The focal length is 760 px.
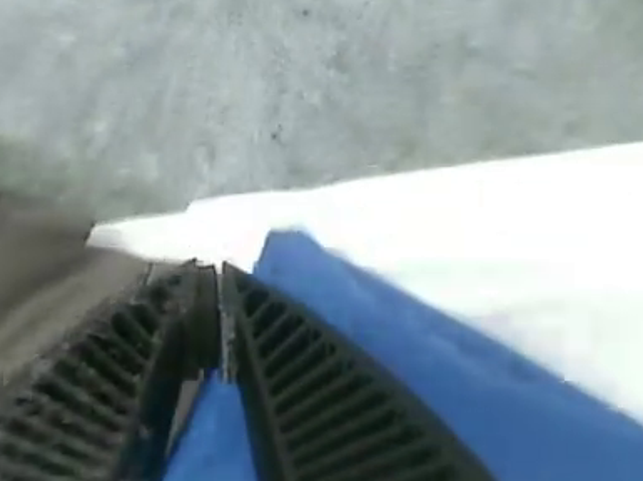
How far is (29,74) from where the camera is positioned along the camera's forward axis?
0.461ft

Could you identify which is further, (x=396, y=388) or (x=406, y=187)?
(x=406, y=187)

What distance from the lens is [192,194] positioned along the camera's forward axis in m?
0.152

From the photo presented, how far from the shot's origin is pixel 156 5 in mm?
139

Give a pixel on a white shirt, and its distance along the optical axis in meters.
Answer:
(488,227), 0.158 meters

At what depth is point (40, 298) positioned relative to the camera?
149 mm

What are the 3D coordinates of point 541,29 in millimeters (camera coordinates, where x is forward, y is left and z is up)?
(150, -43, 41)

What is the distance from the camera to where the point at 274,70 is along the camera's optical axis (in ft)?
0.478

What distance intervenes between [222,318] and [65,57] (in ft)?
0.193

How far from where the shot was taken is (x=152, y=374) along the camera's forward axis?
105 mm

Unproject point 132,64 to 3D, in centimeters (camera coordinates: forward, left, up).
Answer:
(14.2, 3.6, 3.4)

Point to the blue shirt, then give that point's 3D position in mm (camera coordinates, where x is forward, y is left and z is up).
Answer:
(488,413), at (147, -31, -32)

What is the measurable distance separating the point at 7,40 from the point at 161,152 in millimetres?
36

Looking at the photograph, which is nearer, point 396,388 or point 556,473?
point 396,388

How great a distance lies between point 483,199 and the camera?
157 mm

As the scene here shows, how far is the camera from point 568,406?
5.90 inches

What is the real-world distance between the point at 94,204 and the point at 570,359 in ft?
0.338

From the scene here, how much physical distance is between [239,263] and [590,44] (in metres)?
0.082
